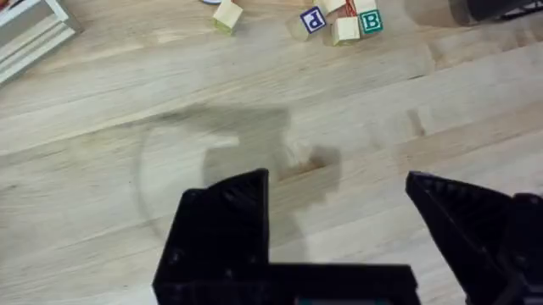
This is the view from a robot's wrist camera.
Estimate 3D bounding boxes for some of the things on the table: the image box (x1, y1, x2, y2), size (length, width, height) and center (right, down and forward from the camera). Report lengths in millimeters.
wooden alphabet block: [332, 16, 361, 46]; [34, 33, 31]; [103, -170, 446] mm

